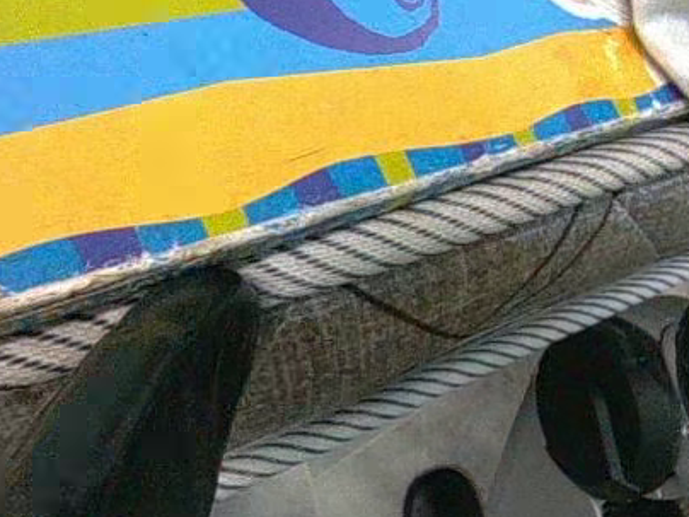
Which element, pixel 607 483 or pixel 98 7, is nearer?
pixel 98 7

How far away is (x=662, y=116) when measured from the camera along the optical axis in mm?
137

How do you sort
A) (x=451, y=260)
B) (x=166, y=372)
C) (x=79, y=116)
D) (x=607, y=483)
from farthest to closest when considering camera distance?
(x=607, y=483) → (x=451, y=260) → (x=79, y=116) → (x=166, y=372)

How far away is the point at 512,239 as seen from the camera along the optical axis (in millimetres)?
128

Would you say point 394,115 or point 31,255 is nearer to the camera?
point 31,255

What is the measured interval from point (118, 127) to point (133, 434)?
4.6cm

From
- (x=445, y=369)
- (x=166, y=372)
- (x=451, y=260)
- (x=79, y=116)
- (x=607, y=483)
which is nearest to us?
(x=166, y=372)

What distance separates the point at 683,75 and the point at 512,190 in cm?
4.8

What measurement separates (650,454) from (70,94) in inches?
11.17

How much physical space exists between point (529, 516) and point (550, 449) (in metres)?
0.102

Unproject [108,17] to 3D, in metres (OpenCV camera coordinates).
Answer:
(-0.032, -0.033, 0.099)

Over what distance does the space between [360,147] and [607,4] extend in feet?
0.223

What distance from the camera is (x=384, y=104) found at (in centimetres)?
11.0

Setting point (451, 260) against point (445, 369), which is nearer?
point (451, 260)

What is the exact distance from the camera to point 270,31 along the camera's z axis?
0.348 ft

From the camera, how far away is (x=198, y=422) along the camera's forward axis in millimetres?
83

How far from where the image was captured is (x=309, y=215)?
102 mm

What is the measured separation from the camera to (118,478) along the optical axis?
0.064 metres

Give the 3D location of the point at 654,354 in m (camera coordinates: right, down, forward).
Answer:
(0.131, 0.041, 0.285)

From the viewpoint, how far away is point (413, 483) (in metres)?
0.638

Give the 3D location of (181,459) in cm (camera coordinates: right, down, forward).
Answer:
(-1.8, 2.2, 7.8)

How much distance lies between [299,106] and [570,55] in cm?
5.8

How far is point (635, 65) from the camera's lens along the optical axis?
136 millimetres
